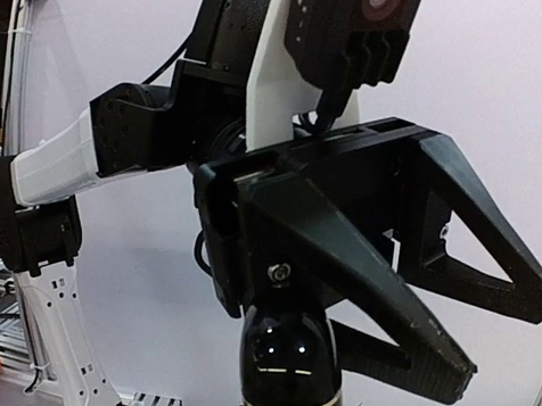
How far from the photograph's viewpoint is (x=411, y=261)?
0.515 feet

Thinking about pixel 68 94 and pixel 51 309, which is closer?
pixel 51 309

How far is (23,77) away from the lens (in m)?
0.554

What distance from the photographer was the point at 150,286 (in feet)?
1.998

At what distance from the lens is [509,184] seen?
0.529 metres

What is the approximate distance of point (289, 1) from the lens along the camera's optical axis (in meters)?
0.106

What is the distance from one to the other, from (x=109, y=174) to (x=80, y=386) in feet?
0.915

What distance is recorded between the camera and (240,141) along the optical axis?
0.591ft

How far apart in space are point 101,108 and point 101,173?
0.046m

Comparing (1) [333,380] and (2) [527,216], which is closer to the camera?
(1) [333,380]

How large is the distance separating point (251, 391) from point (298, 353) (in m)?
0.014

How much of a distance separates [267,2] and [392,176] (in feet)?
0.361

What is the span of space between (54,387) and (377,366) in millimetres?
756

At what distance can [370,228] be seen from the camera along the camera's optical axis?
153mm

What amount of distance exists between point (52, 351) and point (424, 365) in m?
0.429

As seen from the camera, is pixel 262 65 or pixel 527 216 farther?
pixel 527 216

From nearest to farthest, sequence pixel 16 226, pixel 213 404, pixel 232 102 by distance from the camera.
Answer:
pixel 232 102 < pixel 16 226 < pixel 213 404

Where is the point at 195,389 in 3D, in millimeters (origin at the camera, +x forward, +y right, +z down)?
(639, -141, 335)

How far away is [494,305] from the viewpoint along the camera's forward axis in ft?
0.393

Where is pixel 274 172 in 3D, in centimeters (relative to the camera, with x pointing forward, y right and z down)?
(13.3, 0.1, -1.0)

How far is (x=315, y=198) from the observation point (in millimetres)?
109

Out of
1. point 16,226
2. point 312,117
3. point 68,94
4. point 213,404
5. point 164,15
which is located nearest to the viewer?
point 312,117

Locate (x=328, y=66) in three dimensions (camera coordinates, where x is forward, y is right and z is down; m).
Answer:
(0.109, 0.017, -0.041)
